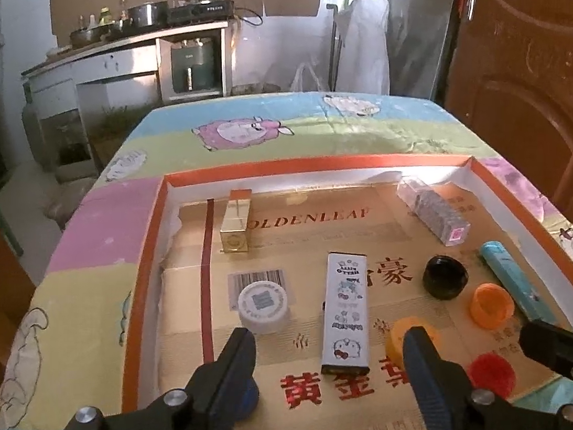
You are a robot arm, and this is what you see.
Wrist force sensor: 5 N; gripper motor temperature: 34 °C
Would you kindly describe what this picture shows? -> A black gripper reaches over a shallow cardboard tray of bottle caps and small packages on a table with a colourful cartoon cloth, with a kitchen counter in the background.
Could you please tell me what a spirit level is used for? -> A spirit level is used to check whether a surface is perfectly horizontal or vertical.
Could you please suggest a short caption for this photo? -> Small boxes and colourful caps sit in a shallow cardboard tray in front of a robot gripper.
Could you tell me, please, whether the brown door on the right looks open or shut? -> I'm afraid I can't tell, as only part of the door is in view.
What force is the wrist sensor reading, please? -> It reads 5 N.
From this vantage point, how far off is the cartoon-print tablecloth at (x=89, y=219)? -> 0.24m
